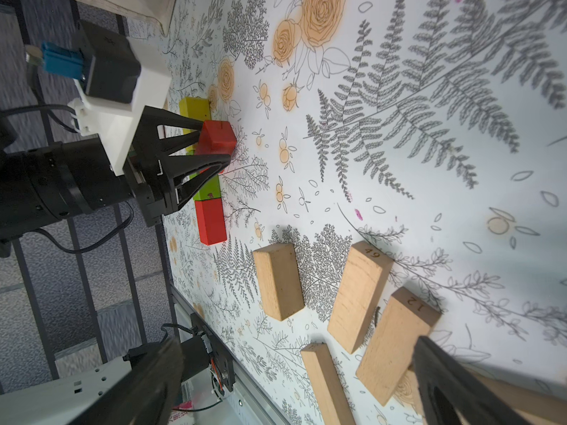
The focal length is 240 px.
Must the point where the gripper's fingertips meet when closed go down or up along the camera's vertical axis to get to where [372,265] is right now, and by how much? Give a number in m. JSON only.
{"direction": "up", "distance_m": 0.021}

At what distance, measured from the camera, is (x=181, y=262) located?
0.572 m

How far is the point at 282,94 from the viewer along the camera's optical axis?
20.3 cm

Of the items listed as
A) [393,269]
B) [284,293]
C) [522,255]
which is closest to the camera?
[522,255]

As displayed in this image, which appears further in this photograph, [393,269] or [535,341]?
[393,269]

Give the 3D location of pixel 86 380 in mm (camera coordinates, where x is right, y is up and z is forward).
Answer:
(-287, -230, 360)

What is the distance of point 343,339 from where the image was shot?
0.173 m

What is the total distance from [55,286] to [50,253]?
0.074 metres

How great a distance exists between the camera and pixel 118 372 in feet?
1.271

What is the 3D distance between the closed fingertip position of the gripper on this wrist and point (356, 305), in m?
0.078

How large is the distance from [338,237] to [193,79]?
0.992 feet

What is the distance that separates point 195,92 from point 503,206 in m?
0.364

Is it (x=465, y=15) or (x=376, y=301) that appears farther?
(x=376, y=301)

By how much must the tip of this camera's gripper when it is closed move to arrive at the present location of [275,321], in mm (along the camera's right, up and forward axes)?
(-14, -67, 181)

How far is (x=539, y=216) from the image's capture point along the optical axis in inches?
3.66

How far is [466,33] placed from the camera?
0.336ft

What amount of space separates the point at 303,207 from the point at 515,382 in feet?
0.511

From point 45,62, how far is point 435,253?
9.49 inches

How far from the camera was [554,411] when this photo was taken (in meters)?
0.092

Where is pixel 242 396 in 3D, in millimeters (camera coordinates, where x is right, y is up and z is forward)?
(-67, -286, 397)

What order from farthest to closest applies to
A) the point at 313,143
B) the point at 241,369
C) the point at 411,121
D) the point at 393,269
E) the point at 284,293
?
1. the point at 241,369
2. the point at 284,293
3. the point at 313,143
4. the point at 393,269
5. the point at 411,121

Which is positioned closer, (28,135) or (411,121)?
(411,121)

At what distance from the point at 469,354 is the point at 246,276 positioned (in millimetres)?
245

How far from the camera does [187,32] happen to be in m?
0.331

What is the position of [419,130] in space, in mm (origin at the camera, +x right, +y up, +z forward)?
(72, 41, 124)

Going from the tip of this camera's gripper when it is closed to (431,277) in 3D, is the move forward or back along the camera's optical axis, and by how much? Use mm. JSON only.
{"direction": "forward", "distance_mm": 36}

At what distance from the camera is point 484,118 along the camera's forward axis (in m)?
0.102
